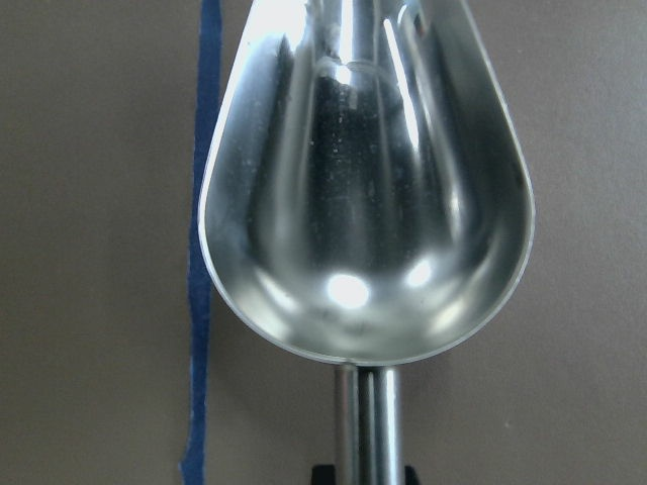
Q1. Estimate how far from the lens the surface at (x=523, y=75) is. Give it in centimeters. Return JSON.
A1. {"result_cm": 20.7}

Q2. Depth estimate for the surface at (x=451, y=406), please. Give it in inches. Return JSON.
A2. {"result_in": 7.3}

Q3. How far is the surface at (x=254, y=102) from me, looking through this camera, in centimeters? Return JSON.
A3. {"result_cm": 16.1}

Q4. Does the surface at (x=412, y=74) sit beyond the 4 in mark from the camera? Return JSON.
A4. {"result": true}

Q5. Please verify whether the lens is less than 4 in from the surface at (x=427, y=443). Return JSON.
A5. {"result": false}

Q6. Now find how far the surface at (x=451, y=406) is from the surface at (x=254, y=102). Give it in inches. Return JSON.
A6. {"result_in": 5.4}

